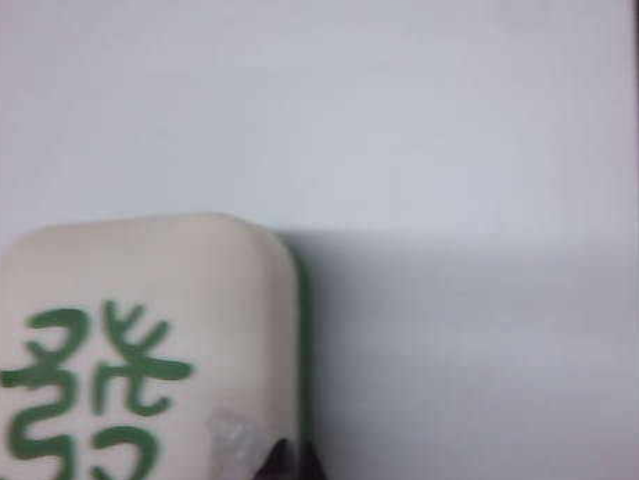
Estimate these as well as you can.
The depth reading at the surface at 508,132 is 0.206m.
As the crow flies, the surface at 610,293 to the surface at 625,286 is 0.005m.
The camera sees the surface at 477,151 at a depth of 0.208m.
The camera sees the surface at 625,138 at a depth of 0.196m.
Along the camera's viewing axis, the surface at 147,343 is 0.158m out.
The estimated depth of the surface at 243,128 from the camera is 0.234m.
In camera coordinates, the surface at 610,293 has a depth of 0.190m.
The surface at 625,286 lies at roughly 0.189m from the camera.
